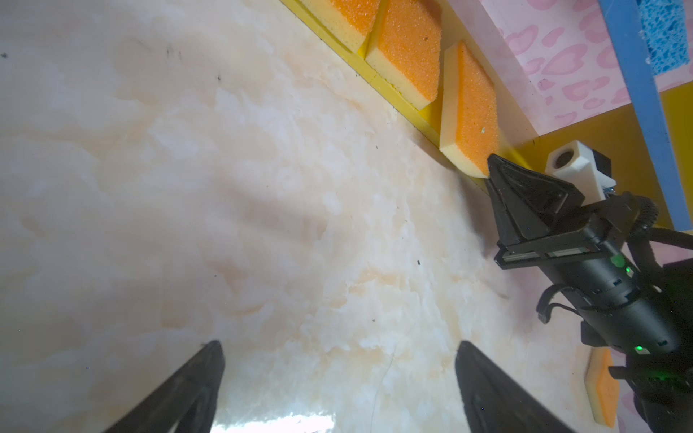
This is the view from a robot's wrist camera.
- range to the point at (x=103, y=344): 9.5 centimeters
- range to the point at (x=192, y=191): 12.2 centimeters
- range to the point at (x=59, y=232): 9.3 centimeters
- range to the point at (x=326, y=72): 18.8 centimeters
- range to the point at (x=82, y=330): 9.2 centimeters
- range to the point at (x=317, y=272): 15.5 centimeters
